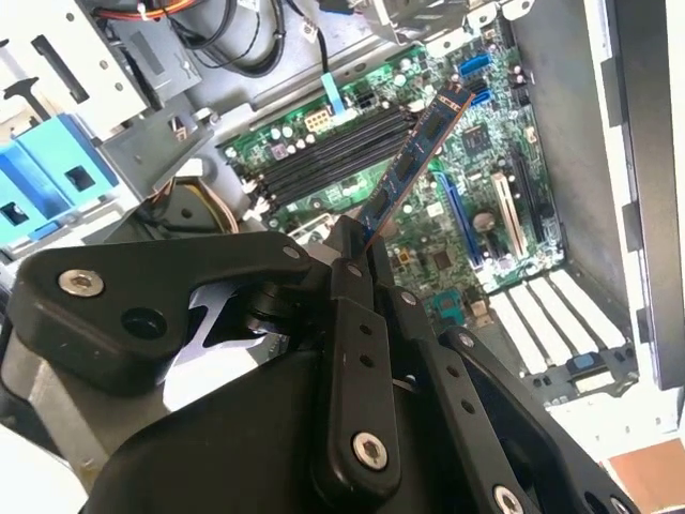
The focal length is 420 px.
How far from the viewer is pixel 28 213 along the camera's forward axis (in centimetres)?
21.2

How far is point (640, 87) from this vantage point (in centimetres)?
18.9

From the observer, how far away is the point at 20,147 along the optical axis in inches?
7.67

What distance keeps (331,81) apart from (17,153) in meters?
0.203

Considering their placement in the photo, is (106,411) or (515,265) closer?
(106,411)

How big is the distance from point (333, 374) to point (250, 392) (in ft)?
0.048

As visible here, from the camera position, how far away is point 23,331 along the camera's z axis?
0.066 m

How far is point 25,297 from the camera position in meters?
0.065

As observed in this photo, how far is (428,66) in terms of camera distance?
325 millimetres

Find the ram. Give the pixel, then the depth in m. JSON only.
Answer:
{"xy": [414, 160], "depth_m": 0.139}

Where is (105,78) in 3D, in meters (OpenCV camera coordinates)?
(-0.108, -0.081, 0.191)

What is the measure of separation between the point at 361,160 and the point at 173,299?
294 millimetres

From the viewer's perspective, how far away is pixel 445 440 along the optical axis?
0.074 meters

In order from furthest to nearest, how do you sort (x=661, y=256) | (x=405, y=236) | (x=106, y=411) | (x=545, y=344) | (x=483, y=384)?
(x=405, y=236) → (x=545, y=344) → (x=661, y=256) → (x=483, y=384) → (x=106, y=411)

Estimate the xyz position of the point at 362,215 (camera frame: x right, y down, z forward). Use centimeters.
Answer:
(0.8, -1.5, 15.6)

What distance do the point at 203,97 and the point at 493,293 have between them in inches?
12.87

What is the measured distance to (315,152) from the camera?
1.147 feet

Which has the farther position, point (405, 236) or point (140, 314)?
point (405, 236)
